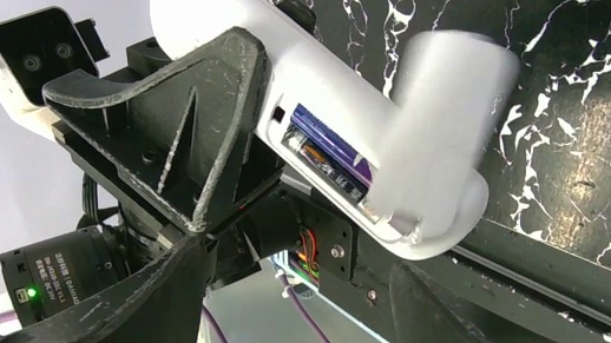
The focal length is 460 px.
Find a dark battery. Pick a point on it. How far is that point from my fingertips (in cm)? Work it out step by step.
Where the fingertips would meet: at (294, 273), depth: about 14.9 cm
Dark battery: at (299, 143), depth: about 16.1 cm
Ahead = object depth - fingertip depth = 16.1 - 14.9 = 1.2 cm
Right of the fingertips: about 0.2 cm
Down from the fingertips: about -4.4 cm
Total distance = sqrt(ahead^2 + right^2 + down^2) = sqrt(1.2^2 + 0.2^2 + (-4.4)^2) = 4.6 cm
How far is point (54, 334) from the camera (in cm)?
7.8
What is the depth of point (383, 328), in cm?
45.3
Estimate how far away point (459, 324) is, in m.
0.094
